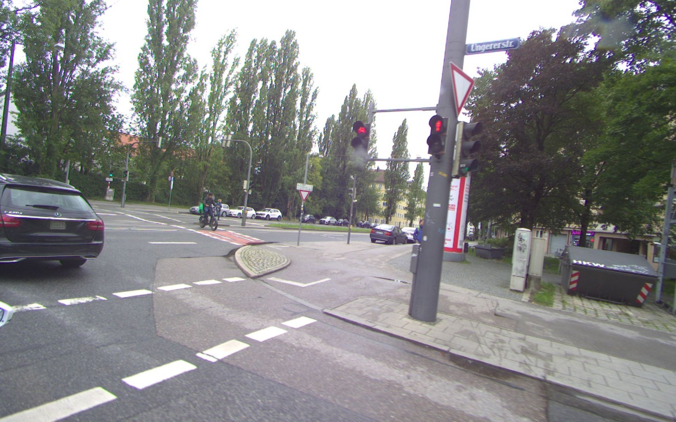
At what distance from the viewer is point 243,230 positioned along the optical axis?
62.3 feet

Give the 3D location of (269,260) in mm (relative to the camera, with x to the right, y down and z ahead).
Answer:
(-1924, 1059, 9611)

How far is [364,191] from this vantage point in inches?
2803

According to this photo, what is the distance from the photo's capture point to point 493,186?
17686mm

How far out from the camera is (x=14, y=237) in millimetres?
4554

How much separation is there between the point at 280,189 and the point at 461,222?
154 ft

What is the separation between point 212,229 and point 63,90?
1111 inches

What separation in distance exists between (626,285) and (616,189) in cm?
597

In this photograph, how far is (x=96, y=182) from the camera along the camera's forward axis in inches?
1452

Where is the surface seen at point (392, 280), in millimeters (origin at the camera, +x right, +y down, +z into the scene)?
(1368, 1491, 8904)

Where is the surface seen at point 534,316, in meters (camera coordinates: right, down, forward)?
(3.88, 1.84, 6.91)

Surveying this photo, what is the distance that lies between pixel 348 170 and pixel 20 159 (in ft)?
172

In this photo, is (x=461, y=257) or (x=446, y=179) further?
(x=461, y=257)

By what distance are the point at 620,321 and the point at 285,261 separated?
796cm

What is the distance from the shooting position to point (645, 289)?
875 cm

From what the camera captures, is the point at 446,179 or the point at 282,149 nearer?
the point at 446,179

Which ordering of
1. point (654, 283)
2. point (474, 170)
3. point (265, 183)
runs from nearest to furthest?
point (474, 170) → point (654, 283) → point (265, 183)

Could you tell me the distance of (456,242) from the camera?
1516 centimetres

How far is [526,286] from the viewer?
32.1 feet

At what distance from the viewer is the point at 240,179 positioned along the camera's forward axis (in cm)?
5275

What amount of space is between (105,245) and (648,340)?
30.6 feet

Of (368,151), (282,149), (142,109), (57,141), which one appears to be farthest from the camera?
(282,149)

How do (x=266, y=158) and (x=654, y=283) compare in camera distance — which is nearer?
(x=654, y=283)
